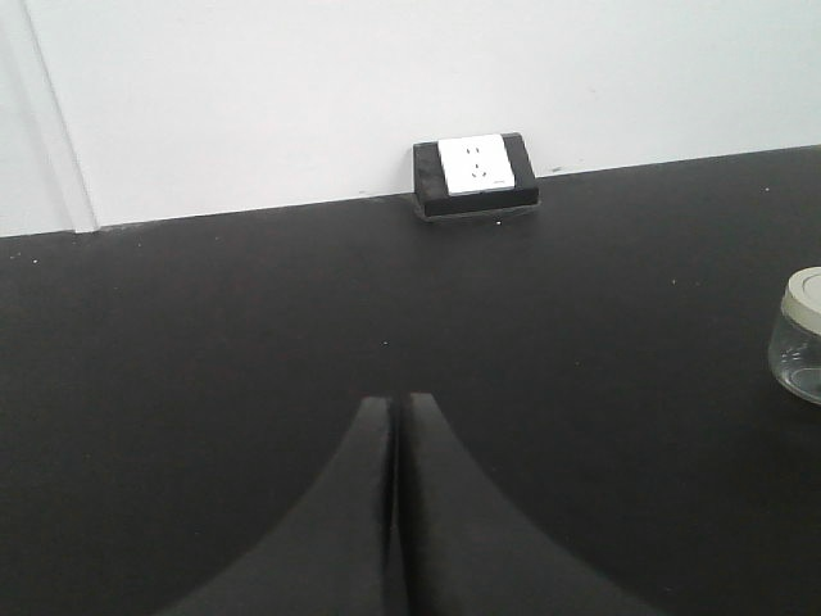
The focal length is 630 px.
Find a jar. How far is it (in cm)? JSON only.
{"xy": [801, 335], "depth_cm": 44.2}
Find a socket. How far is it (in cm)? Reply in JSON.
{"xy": [475, 168], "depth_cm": 80.3}
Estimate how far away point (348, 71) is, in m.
0.780
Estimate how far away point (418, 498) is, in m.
0.084
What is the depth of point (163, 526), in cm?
40.4
